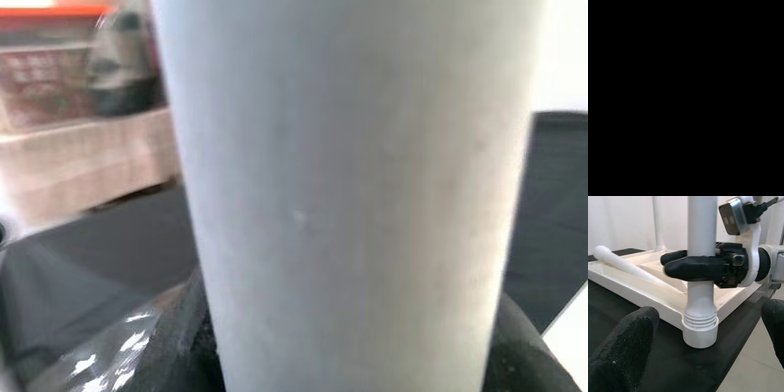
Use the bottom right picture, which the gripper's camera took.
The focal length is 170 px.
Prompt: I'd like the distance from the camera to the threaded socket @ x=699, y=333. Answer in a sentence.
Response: The camera's distance to the threaded socket @ x=699, y=333 comes out to 23 cm.

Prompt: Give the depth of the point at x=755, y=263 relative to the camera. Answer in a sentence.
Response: The z-distance from the camera to the point at x=755, y=263 is 20 cm.

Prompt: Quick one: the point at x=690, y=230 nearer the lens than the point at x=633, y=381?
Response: no

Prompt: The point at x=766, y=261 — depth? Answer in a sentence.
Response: Judging by eye, the point at x=766, y=261 is 22 cm from the camera.

